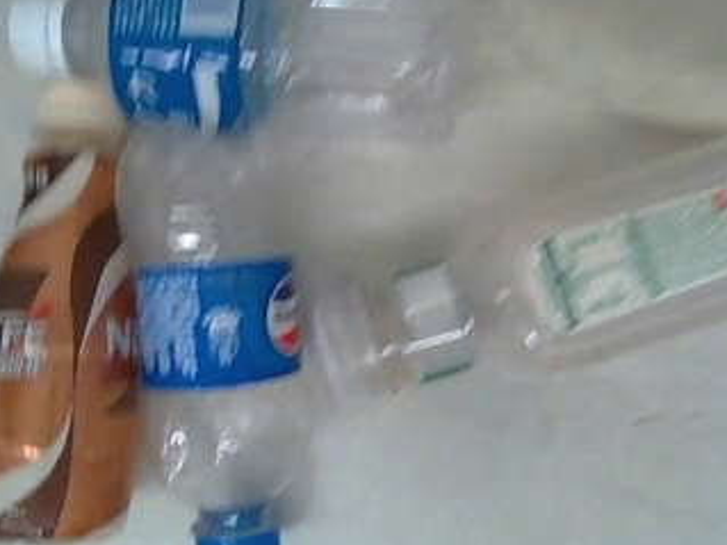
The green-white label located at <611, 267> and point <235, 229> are 0.124 metres apart.
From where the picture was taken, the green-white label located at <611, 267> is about 0.280 metres away.
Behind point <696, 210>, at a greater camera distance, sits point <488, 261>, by 0.065 metres.
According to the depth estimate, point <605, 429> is 0.338 metres from the camera.
